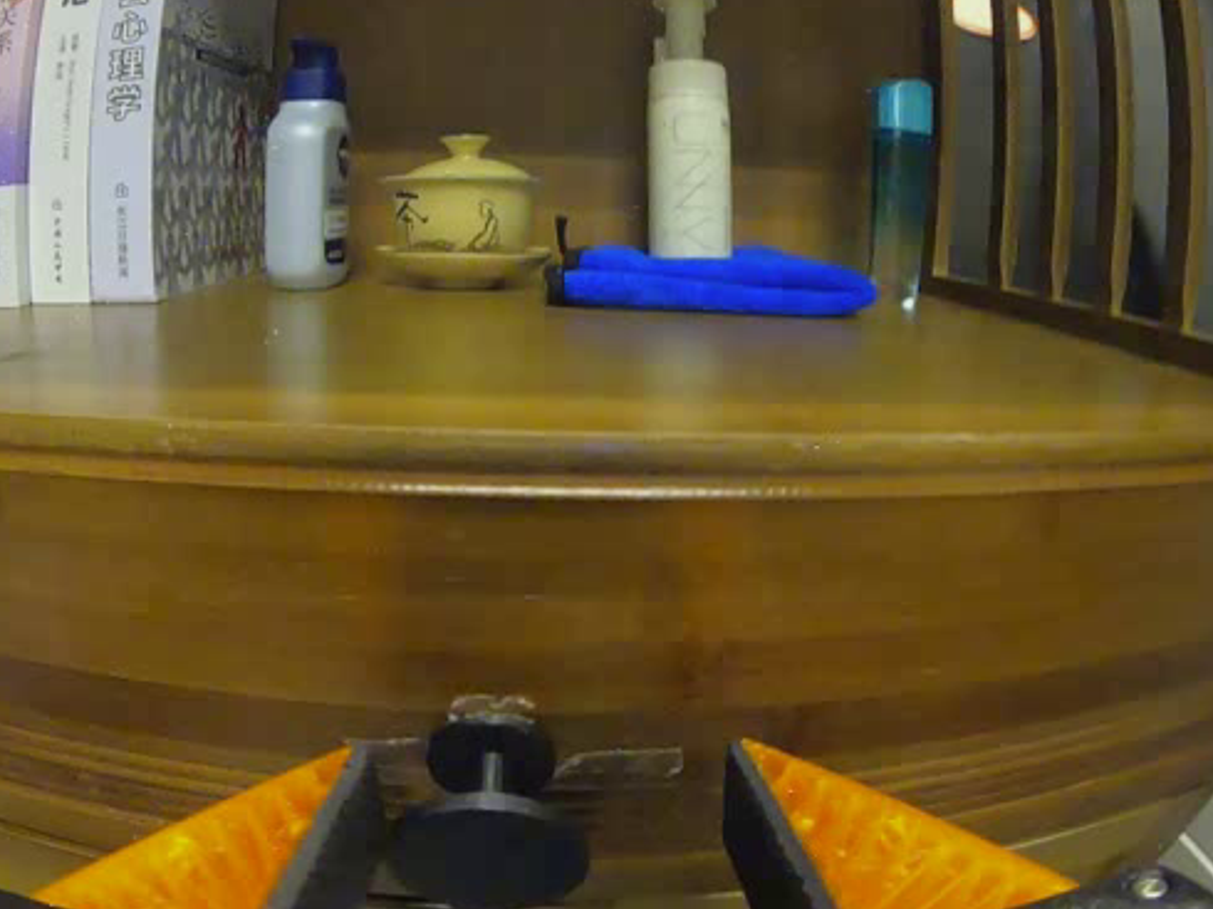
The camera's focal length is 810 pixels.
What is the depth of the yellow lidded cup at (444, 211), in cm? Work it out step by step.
Actual span ~ 7.8 cm
Edges: (389, 211), (533, 211)
Apparent span = 533 - 389 = 144 px
Depth = focal length * actual span / apparent span = 810 * 7.8 / 144 = 43.9 cm
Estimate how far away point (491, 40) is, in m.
0.496
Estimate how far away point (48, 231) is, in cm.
35.2
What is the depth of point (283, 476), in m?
0.135
